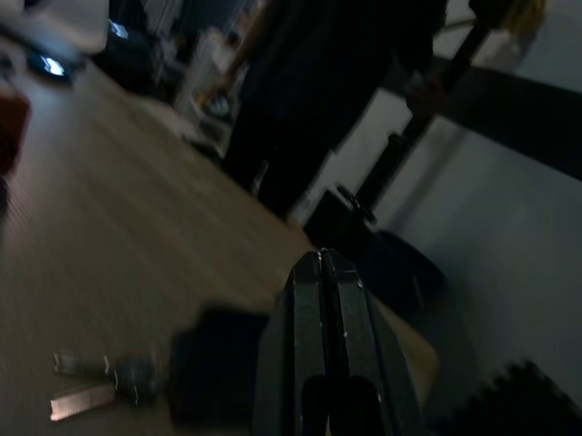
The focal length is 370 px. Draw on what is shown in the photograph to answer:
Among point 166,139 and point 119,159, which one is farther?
point 166,139

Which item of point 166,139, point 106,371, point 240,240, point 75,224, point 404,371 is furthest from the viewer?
point 166,139

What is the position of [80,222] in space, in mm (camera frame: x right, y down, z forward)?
(-173, 3, 295)

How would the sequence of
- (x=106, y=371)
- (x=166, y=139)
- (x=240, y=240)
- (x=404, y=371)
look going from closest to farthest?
(x=404, y=371)
(x=106, y=371)
(x=240, y=240)
(x=166, y=139)

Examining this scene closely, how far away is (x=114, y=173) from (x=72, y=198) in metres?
0.093

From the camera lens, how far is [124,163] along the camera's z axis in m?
0.445

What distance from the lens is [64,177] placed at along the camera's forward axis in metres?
0.343

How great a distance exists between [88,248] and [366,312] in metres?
0.259

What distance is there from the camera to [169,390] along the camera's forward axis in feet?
0.688

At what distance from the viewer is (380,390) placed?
0.215 feet

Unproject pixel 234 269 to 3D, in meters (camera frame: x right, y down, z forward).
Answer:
(-0.059, 0.051, 0.370)

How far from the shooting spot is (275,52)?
1.039 meters

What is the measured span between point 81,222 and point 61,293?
0.089m

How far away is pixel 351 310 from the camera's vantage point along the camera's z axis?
0.079 metres

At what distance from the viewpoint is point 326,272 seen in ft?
0.301

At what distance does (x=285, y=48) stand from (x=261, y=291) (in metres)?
0.864

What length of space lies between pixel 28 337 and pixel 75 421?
0.053m

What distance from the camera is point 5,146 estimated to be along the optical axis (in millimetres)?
310

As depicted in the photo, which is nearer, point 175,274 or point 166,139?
point 175,274

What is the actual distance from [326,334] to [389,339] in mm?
13

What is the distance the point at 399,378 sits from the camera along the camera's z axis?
0.225ft

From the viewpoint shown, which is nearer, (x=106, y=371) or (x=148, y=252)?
(x=106, y=371)

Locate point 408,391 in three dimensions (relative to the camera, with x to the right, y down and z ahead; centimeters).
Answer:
(2.2, 3.2, 6.7)
